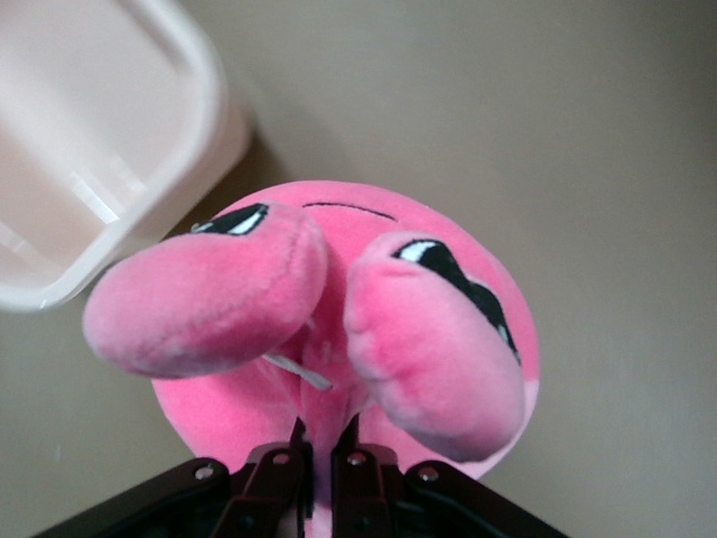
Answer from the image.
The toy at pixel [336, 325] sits 13.2 centimeters from the camera.
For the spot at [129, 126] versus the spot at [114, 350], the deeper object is the spot at [129, 126].
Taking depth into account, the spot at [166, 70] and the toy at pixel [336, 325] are 37.8 centimeters apart.
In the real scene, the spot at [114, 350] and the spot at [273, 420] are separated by 6.7 centimeters, point to point.
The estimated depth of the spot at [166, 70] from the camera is 39.9 centimeters.
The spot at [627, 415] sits 41.9 centimeters from the camera.
